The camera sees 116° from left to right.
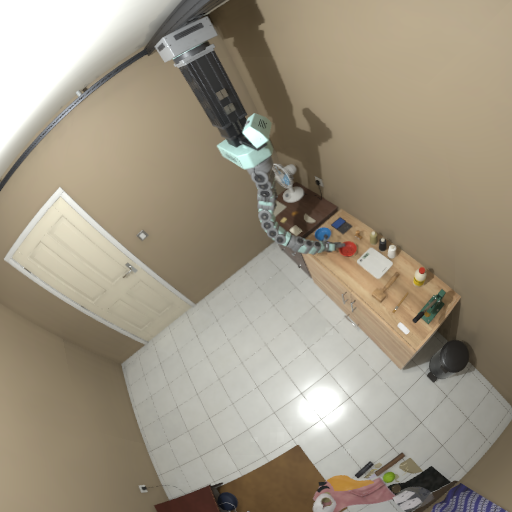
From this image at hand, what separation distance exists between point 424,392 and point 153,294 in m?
2.805

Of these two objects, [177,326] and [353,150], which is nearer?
[353,150]

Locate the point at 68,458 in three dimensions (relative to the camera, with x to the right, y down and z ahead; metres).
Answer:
(-1.555, 1.679, 1.200)

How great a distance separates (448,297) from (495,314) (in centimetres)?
35.2

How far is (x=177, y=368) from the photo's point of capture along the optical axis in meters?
2.594

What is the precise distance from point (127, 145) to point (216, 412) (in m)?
2.505

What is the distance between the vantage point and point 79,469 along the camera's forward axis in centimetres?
120.0

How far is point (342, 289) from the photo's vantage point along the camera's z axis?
174.2 cm

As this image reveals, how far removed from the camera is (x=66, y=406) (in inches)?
63.97

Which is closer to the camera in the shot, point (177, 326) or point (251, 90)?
point (251, 90)

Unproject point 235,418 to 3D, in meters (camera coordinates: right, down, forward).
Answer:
(-0.193, 1.529, 2.047)

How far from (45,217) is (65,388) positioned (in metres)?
1.655

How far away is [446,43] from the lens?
1.468 feet

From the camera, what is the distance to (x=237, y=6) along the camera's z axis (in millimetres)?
1037

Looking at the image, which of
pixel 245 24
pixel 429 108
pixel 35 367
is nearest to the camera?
pixel 429 108

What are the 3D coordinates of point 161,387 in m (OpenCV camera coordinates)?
(-1.090, 1.516, 2.517)

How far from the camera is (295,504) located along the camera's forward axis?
137.1 cm

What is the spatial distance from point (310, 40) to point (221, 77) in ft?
1.656

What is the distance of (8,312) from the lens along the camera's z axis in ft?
5.351

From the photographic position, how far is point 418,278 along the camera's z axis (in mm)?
1342

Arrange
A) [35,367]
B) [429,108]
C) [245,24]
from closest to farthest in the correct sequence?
[429,108], [245,24], [35,367]

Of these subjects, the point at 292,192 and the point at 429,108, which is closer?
the point at 429,108

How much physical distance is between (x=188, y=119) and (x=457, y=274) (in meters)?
2.202
